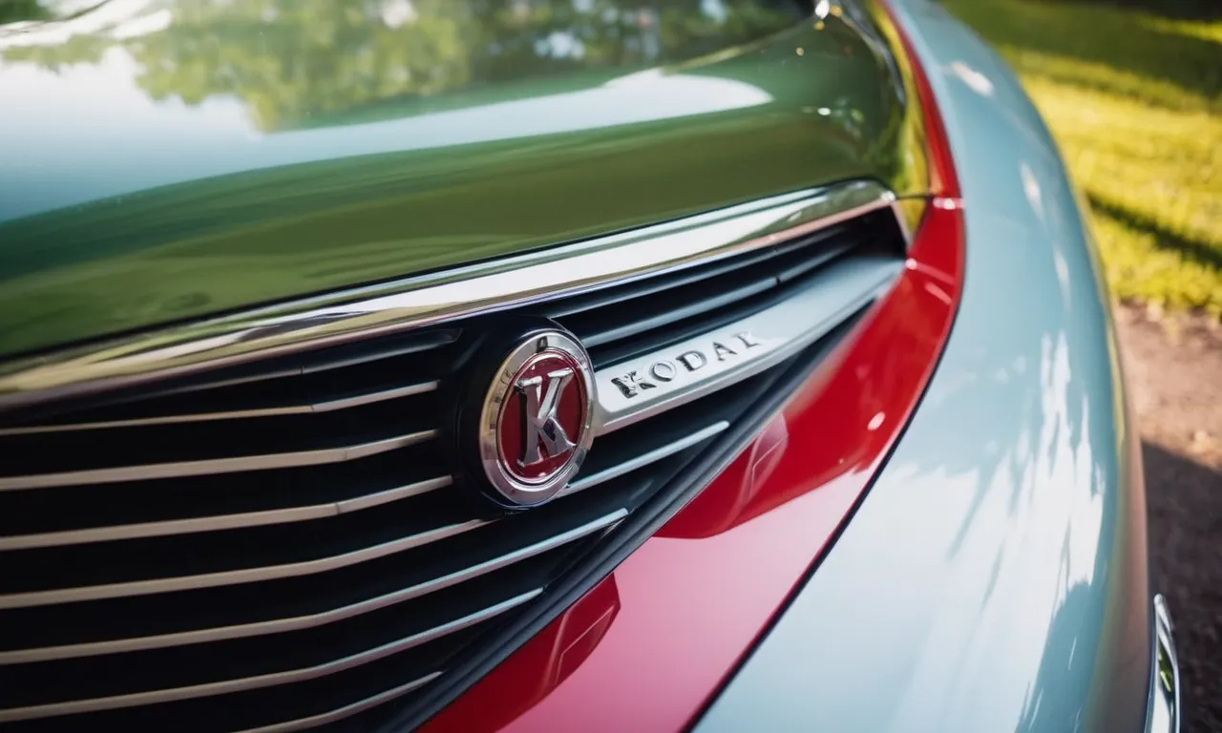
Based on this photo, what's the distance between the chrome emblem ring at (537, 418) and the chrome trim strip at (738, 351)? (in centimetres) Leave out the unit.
14.0
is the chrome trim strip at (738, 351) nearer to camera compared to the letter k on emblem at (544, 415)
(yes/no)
no
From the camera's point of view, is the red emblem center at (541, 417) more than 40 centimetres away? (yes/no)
yes
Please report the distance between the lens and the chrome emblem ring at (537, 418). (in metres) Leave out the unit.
0.670
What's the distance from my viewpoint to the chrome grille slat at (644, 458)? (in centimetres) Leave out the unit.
73.1
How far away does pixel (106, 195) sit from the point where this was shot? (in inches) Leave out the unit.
24.2
